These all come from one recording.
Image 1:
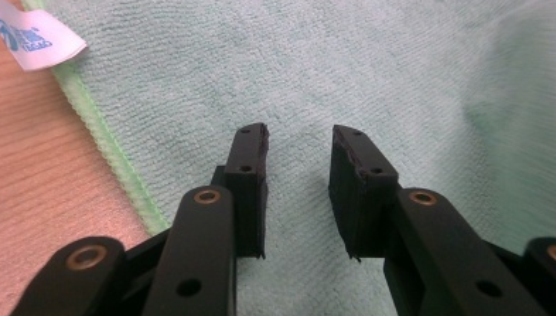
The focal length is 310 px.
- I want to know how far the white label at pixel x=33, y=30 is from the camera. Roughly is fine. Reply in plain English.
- Looks like 4 inches.
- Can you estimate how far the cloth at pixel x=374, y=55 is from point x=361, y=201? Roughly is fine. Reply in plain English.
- About 4 inches, straight-line.
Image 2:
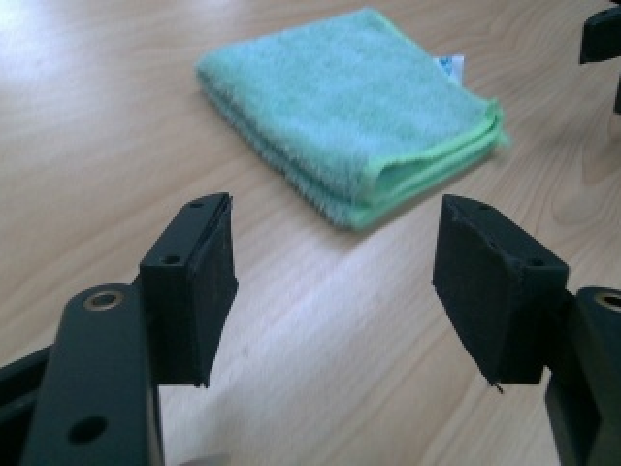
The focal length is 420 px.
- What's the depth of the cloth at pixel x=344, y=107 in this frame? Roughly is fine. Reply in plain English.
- Depth: 8 inches.
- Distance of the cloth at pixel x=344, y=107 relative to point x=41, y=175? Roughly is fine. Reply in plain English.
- They're about 6 inches apart.
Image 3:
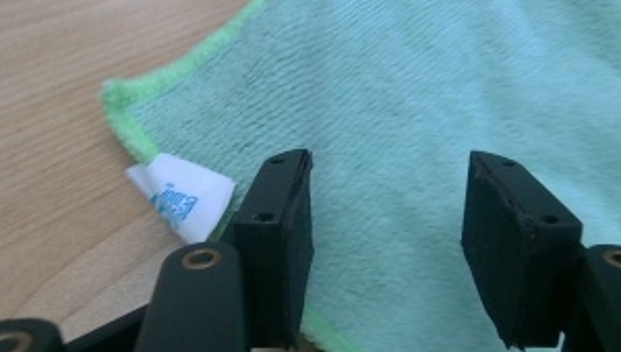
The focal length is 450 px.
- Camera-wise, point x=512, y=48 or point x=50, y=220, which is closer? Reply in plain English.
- Point x=50, y=220 is closest.
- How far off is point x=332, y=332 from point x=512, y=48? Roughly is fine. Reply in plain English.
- My estimate is 4 inches.
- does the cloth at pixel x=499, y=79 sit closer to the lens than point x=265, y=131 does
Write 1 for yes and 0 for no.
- 0
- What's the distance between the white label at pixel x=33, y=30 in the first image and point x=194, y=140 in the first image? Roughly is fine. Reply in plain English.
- About 2 inches.
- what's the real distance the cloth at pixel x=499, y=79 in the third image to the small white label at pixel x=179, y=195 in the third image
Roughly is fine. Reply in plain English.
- About 4 inches, straight-line.
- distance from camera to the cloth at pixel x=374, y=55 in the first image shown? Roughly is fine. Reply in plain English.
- It's about 6 inches away.
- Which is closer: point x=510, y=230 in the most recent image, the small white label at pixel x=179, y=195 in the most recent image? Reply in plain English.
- Point x=510, y=230 in the most recent image is in front.
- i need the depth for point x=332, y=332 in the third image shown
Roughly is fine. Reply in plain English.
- Estimated at 4 inches.
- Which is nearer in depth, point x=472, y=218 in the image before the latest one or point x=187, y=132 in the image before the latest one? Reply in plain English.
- Point x=472, y=218 in the image before the latest one is in front.
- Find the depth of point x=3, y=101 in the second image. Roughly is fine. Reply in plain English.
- 8 inches.
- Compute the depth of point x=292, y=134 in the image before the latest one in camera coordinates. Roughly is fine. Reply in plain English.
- Depth: 8 inches.
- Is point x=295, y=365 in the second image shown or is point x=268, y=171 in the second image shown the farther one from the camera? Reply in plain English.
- That would be point x=268, y=171 in the second image shown.
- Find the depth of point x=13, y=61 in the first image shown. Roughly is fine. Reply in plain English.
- The camera is 4 inches from point x=13, y=61 in the first image shown.
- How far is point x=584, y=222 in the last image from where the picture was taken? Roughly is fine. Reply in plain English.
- Depth: 4 inches.
